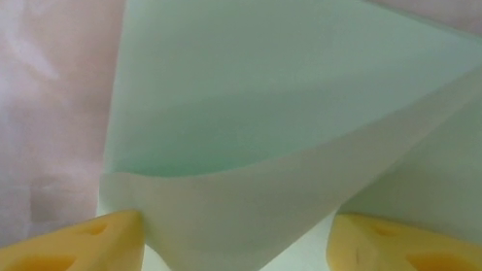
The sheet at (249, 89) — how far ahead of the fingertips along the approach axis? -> 0.9 cm
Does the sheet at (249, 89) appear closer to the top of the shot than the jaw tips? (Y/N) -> Y
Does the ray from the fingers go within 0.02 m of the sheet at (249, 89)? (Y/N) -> N
